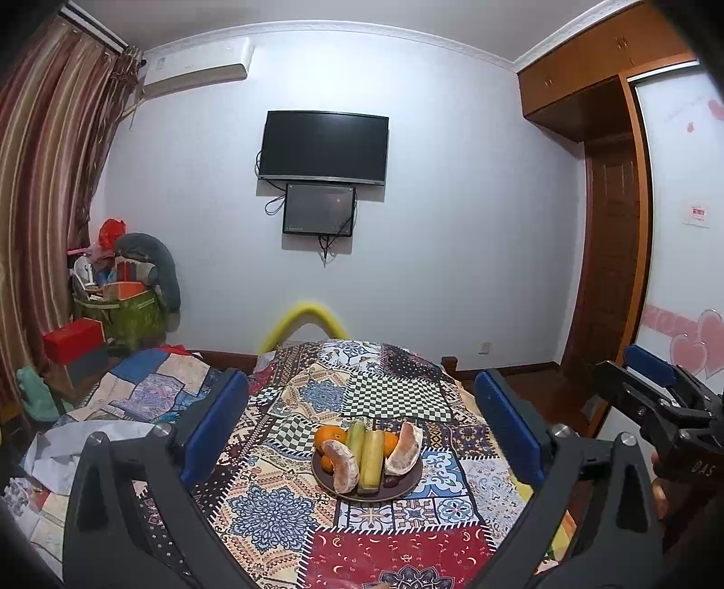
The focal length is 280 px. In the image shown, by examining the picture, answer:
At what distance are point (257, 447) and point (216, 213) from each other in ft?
4.889

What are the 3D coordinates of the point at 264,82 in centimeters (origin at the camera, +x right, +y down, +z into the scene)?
(-63.9, -135.0, 133.3)

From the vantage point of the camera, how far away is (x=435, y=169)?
1.579 metres

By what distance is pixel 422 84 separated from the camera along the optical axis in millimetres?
1442

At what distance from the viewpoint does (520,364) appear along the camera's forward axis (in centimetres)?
199.9

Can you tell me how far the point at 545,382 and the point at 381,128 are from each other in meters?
2.228

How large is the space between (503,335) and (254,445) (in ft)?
6.347

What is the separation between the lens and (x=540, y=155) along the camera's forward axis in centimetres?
162.6

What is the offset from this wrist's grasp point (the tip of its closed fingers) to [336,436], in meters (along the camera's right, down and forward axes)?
(-0.048, 0.225, 0.322)

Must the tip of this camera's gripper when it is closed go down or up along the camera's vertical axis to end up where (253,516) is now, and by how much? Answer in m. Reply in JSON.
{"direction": "down", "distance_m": 0.280}

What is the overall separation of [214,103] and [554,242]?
8.732 feet

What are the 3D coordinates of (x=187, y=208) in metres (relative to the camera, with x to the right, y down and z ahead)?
(-1.113, -0.532, 1.447)

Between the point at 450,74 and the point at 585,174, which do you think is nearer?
the point at 450,74

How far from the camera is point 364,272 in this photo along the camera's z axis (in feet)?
5.478

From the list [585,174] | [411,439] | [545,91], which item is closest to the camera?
[411,439]

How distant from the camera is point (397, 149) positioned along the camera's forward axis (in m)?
1.531

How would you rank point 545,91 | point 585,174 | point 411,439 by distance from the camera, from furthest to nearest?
1. point 585,174
2. point 545,91
3. point 411,439

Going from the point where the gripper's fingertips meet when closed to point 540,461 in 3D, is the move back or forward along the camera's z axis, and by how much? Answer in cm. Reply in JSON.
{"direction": "back", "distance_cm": 7.0}

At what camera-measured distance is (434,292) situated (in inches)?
68.91

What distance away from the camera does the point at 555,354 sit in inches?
79.84

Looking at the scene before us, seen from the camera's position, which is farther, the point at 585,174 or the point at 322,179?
the point at 585,174

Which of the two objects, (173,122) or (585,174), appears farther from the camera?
(585,174)

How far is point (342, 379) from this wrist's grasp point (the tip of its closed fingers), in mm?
655

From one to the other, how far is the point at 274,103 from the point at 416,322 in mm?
1686

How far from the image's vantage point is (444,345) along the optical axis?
6.072ft

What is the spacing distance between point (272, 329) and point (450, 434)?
1.380 metres

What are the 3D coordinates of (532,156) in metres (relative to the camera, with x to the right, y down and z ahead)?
(1.269, -1.021, 1.620)
